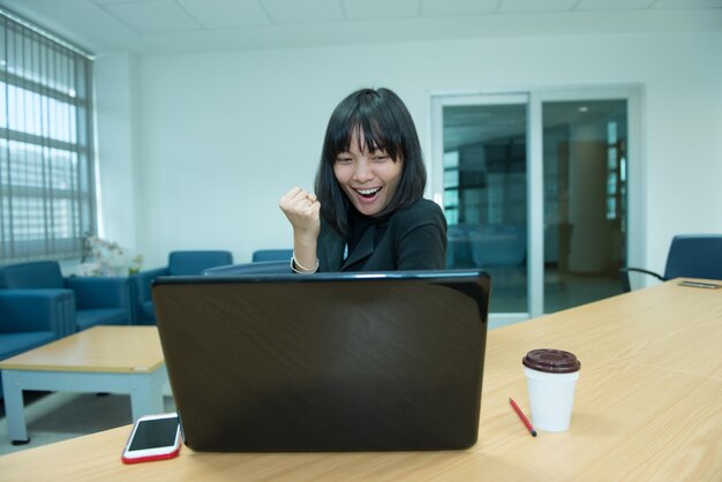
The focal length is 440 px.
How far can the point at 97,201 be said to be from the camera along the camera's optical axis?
4418mm

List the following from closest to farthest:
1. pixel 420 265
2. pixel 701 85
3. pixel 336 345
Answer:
pixel 336 345, pixel 420 265, pixel 701 85

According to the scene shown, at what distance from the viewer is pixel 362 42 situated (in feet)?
13.6

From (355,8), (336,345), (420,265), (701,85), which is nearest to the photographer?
(336,345)

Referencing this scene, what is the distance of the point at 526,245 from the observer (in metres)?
4.32

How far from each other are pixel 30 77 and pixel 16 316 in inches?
85.1

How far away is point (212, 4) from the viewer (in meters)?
3.31

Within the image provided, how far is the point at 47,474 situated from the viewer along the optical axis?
21.7 inches

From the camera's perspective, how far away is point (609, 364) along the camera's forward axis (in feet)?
3.18

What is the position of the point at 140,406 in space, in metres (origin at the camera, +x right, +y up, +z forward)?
(-0.98, -0.74, 1.96)

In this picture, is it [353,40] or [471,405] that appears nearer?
[471,405]

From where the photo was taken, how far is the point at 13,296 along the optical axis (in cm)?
277

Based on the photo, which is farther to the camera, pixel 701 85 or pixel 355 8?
pixel 701 85

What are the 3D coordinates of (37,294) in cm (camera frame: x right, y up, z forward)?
(-203, -34, 276)

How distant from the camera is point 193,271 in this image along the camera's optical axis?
4.20 meters

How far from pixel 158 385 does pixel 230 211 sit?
8.60 feet

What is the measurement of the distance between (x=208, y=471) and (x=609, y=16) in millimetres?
4377

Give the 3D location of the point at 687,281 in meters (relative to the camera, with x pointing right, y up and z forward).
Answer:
(1.63, -0.20, 2.20)

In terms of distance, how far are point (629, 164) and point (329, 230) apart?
4.09 m

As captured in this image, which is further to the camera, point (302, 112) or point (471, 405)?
point (302, 112)

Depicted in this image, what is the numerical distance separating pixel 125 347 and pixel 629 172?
441cm

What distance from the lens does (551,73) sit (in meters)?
4.07

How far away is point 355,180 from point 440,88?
3518 millimetres
